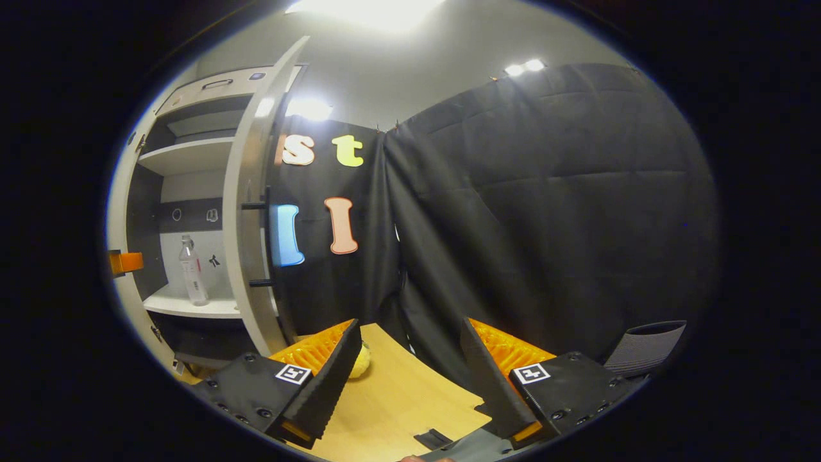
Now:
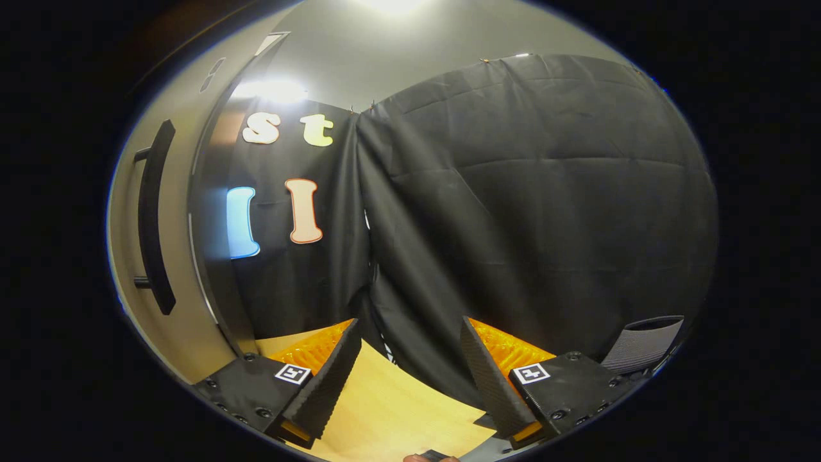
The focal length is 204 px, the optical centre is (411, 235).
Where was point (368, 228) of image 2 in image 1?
[398, 241]
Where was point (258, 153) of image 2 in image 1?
[298, 173]
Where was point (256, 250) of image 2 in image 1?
[301, 259]
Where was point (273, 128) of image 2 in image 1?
[308, 150]
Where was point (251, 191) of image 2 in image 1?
[295, 209]
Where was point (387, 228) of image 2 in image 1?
[414, 241]
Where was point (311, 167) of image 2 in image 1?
[346, 186]
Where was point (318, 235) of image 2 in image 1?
[354, 246]
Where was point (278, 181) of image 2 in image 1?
[317, 200]
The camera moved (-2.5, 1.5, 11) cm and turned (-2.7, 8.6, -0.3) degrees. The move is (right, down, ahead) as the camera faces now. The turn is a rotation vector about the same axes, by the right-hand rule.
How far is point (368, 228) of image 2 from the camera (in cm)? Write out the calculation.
In image 1: (398, 241)
Lens distortion: small
Corrected for the turn = (398, 241) rotated by (2.7, -8.6, 0.3) degrees = (367, 231)
Shift in y = 231 − 228 = 3 px, too small to triangulate
Estimated depth ≈ 93.3 cm
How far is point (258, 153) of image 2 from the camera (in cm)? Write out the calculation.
In image 1: (298, 173)
Lens distortion: too large to triangulate
Estimated depth ≈ 60.3 cm
